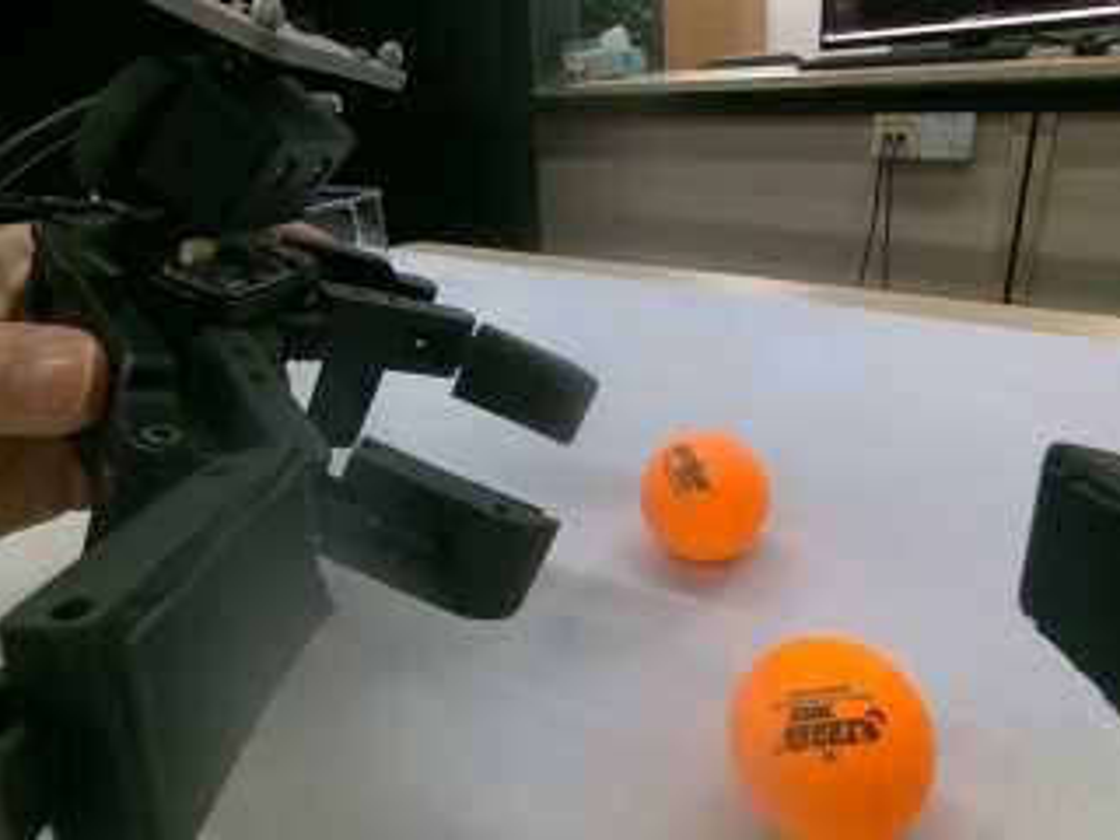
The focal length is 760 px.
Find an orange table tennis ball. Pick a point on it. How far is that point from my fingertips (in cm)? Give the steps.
Where the fingertips would meet: pixel (657, 463), depth ≈ 11.2 cm
Orange table tennis ball: pixel (827, 726), depth ≈ 13.7 cm
Forward = object depth − fingertip depth = 13.7 − 11.2 = 2.5 cm
Right of the fingertips ≈ 3.3 cm
Down from the fingertips ≈ 4.9 cm
Total distance = √(forward² + right² + down²) = √(2.5² + 3.3² + 4.9²) = 6.4 cm
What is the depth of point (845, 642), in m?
0.154
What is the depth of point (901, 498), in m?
0.265
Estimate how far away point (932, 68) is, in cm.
130.9
